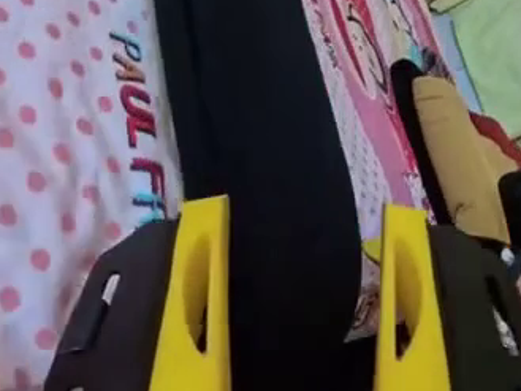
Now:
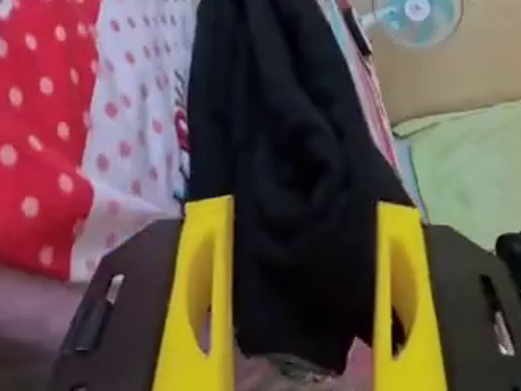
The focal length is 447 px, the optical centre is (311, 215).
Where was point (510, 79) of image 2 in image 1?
out of view
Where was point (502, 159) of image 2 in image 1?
out of view
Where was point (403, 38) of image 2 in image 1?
out of view
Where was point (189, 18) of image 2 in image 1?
out of view
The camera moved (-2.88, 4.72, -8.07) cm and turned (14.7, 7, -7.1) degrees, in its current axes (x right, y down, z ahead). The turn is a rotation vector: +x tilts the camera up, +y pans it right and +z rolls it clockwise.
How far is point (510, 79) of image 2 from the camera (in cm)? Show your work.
Same point in image 1: out of view, so can't triangulate
Depth ≈ 225.6 cm
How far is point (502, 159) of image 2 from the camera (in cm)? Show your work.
Same point in image 1: out of view, so can't triangulate
Depth ≈ 225.7 cm
